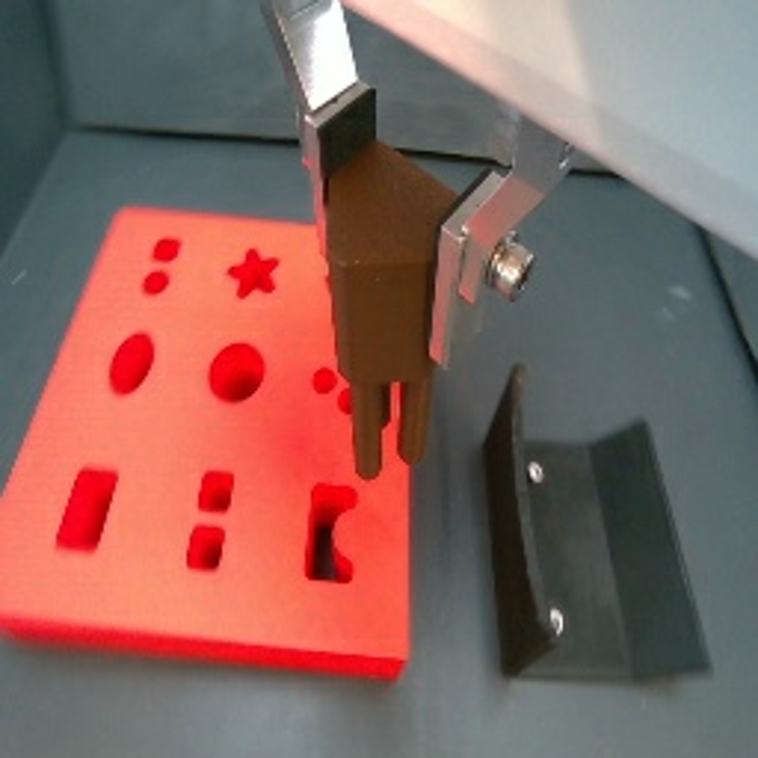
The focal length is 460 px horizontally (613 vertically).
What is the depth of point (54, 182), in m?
0.44
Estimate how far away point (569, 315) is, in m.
0.40
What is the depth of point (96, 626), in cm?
23.0
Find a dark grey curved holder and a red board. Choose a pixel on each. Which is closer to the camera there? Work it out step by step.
Dark grey curved holder: pixel (590, 555), depth ≈ 30.1 cm
Red board: pixel (182, 484), depth ≈ 26.3 cm
Compare the depths: 26.3 < 30.1
Closer to the camera: red board
